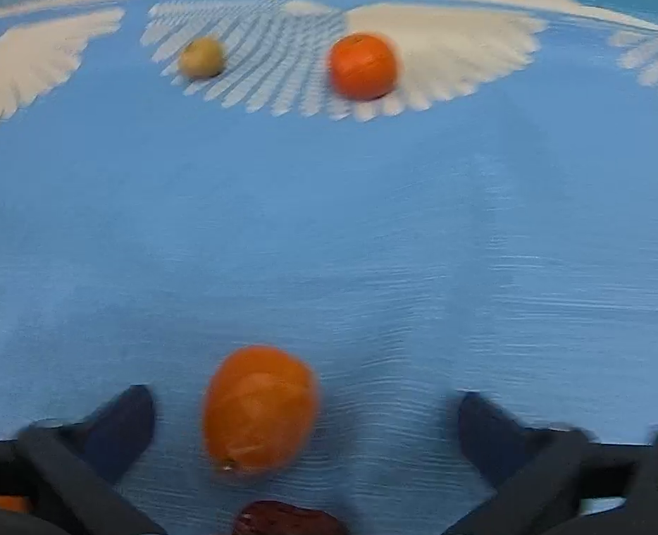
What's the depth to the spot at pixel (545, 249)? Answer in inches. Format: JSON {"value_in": 7.7}
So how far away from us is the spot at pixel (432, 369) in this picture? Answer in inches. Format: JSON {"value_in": 6.6}
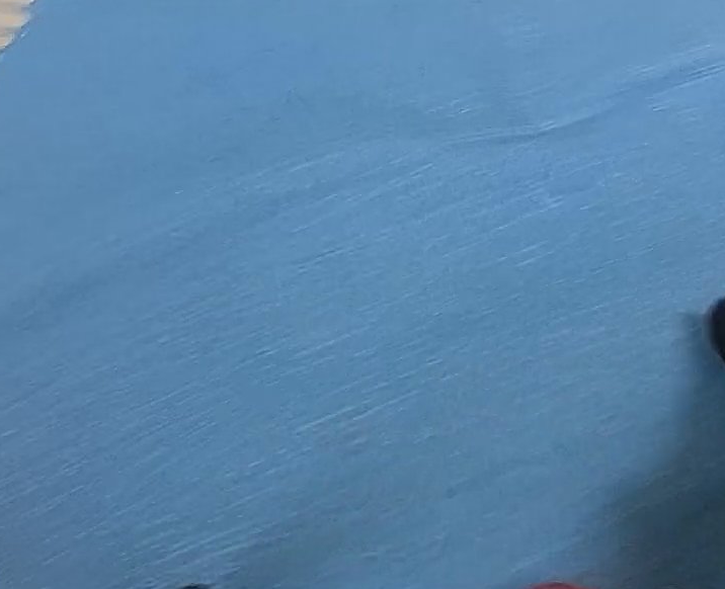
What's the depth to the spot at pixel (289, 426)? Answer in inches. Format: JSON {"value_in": 6.7}
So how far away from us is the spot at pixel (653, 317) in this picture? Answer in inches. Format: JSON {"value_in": 7.0}
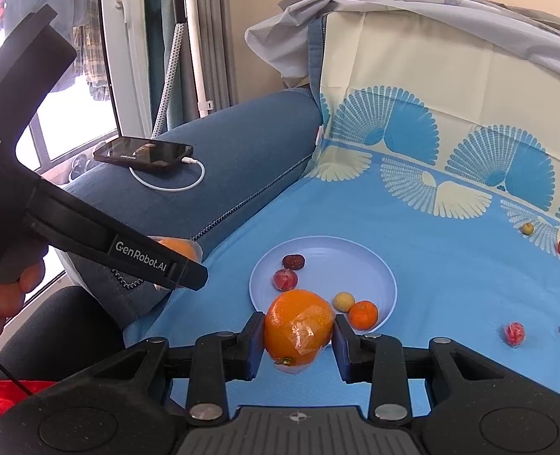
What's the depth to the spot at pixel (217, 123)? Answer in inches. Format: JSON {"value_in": 22.2}
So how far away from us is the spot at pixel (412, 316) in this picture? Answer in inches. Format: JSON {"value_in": 15.1}
